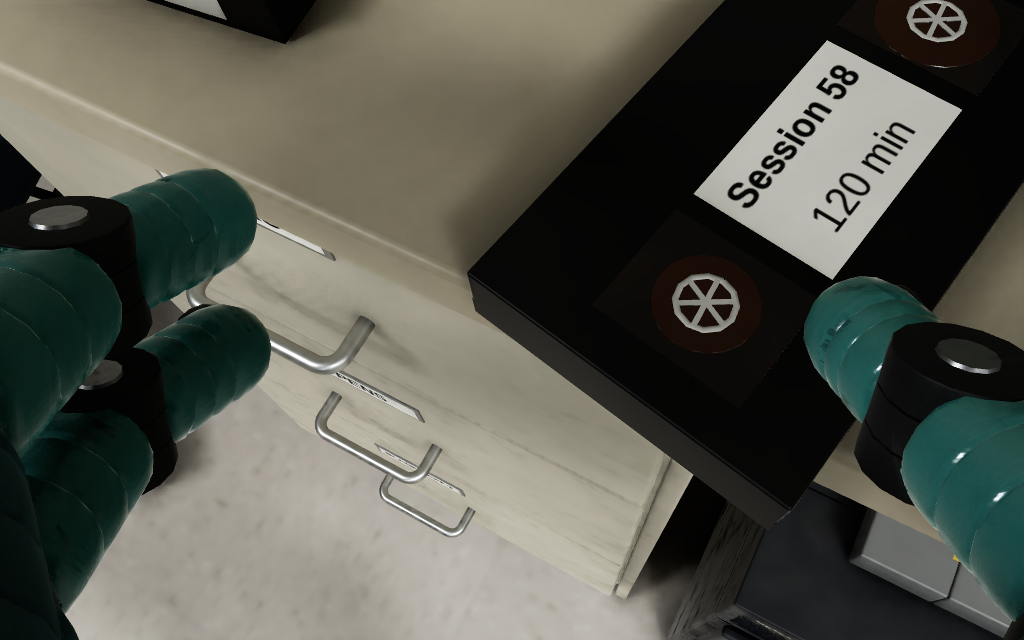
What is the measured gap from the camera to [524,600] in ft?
3.50

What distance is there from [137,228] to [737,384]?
14.8 centimetres

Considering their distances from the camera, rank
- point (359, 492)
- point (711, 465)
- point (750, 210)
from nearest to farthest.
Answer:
point (711, 465) < point (750, 210) < point (359, 492)

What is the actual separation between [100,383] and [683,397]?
0.14 m

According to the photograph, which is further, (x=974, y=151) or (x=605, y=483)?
(x=605, y=483)

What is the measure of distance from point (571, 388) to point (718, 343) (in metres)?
0.16

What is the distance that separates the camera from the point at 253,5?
283 millimetres

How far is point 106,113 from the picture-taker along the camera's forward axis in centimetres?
29.0

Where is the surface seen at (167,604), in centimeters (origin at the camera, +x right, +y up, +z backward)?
(-46.4, -38.4, -109.6)

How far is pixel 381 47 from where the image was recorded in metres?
0.29

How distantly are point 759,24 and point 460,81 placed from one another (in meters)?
0.10

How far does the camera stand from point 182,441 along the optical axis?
1.19 metres

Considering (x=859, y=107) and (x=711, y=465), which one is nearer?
(x=711, y=465)

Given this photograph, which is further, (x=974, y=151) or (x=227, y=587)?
(x=227, y=587)

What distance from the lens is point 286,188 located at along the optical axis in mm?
270

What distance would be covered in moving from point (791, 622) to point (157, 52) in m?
0.53

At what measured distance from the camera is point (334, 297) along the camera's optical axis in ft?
1.43

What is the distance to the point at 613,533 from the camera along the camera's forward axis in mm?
606

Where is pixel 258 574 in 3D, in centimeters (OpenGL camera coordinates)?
(-34.4, -34.6, -110.4)

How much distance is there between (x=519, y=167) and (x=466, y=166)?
0.02 meters

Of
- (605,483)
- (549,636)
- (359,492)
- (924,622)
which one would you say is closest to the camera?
(605,483)

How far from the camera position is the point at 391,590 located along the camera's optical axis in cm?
108.3

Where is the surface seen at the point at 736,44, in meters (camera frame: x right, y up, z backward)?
(0.069, 0.085, -0.250)
